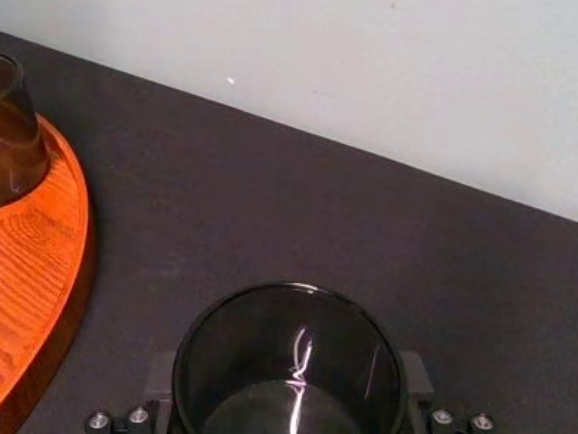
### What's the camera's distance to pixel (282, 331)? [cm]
19.4 cm.

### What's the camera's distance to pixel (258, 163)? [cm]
34.1 cm.

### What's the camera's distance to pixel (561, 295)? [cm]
27.3 cm.

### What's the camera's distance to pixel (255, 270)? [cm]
27.6 cm.

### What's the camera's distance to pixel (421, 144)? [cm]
34.3 cm.

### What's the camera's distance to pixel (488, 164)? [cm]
33.0 cm.

